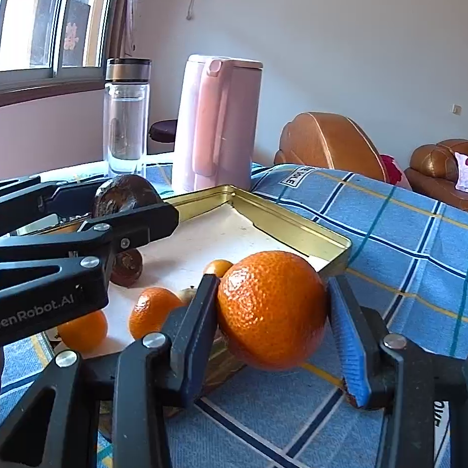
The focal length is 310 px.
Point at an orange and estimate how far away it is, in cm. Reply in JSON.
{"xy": [272, 299], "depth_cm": 9.5}
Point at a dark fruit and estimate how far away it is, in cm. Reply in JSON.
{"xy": [129, 263], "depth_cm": 25.3}
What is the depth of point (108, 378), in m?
0.063
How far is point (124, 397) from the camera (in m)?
0.053
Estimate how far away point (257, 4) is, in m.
2.083
